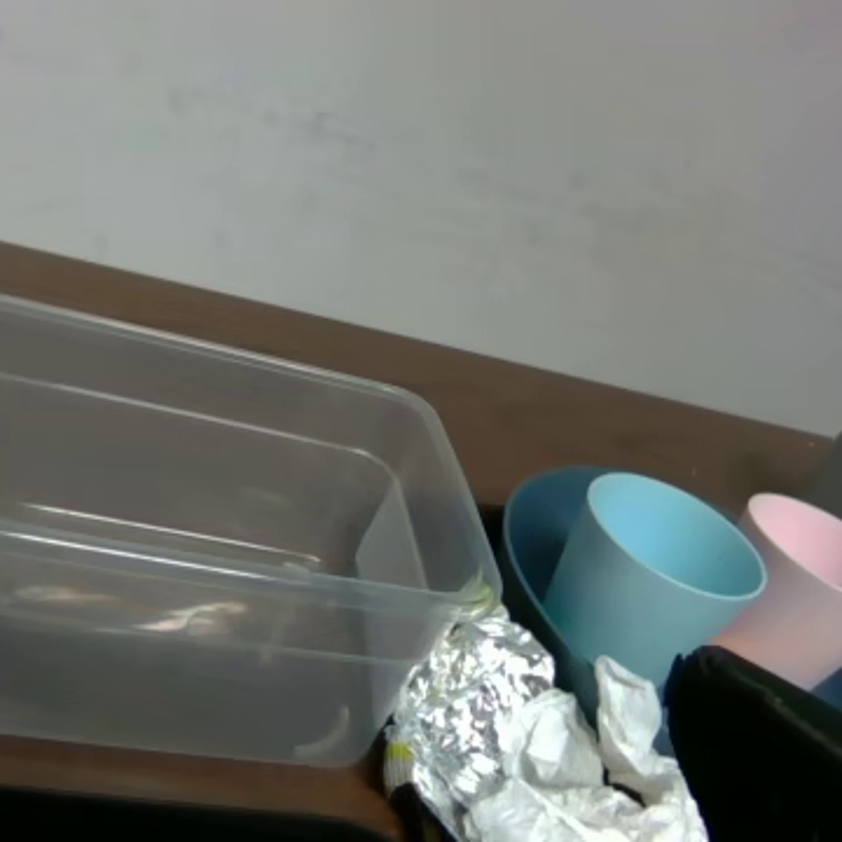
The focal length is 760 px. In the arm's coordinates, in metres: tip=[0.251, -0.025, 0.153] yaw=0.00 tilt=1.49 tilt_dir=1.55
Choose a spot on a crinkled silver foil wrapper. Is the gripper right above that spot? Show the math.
Crinkled silver foil wrapper: at (487, 667)
Where the gripper would land: below the picture
Error right in the picture ≈ 0.108 m
Error up in the picture ≈ 0.136 m
Picture right, in the arm's axes = (cos(yaw), sin(yaw)) = (cos(0.00), sin(0.00)) = (1.000, 0.000)
Picture up, in the arm's axes = (-sin(yaw), cos(yaw)) = (0.000, 1.000)
Move = error right × picture right + error up × picture up = 0.108 × (1.000, 0.000) + 0.136 × (0.000, 1.000) = (0.108, 0.136) m
Target = tip + move = (0.251, -0.025) + (0.108, 0.136) = (0.359, 0.111) m
Length of the move = √(0.108² + 0.136²) = 0.174 m
Lined up (within 0.02 m)? 0.174 ≥ 0.02, so no
